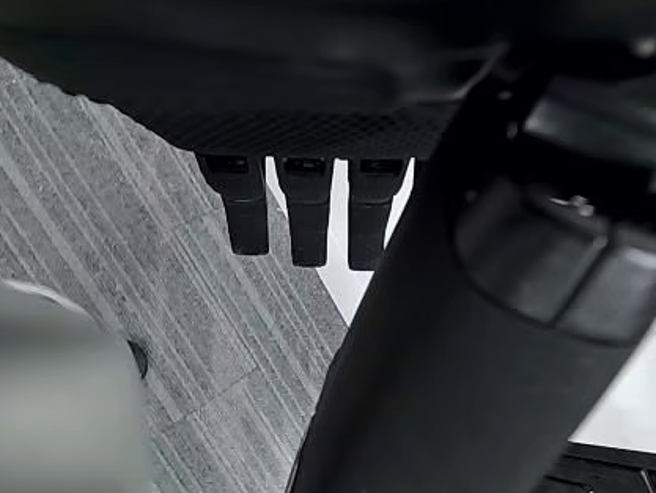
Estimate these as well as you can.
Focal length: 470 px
Q1. If you measured from the camera, would the point at (362, 16) or the point at (271, 268) be closer?
(1) the point at (271, 268) (2) the point at (362, 16)
A1. 2

Q2. From the point at (315, 207), how far is the point at (3, 207)?
(1) 0.764 metres (2) 0.514 metres (3) 0.346 metres
A2. 2

Q3. How far does the point at (381, 43) lie from the point of view of this shot?
(1) 0.046 metres (2) 0.023 metres
A3. 1

Q4. how far away is the point at (233, 437) from the camera in this shot
(1) 0.363 metres (2) 0.233 metres (3) 0.567 metres
A4. 3

Q5. Depth check: which is nearer the camera, the point at (315, 207) or the point at (3, 207)?
(1) the point at (3, 207) (2) the point at (315, 207)
A5. 2

Q6. What's the distance from my viewpoint to the point at (191, 263)?
(1) 0.068 metres (2) 0.599 metres (3) 0.291 metres (4) 0.141 metres
A6. 2

Q7. Between the point at (191, 263) and the point at (233, 437), what's the distance?
(1) 0.121 metres (2) 0.065 metres (3) 0.225 metres
A7. 3

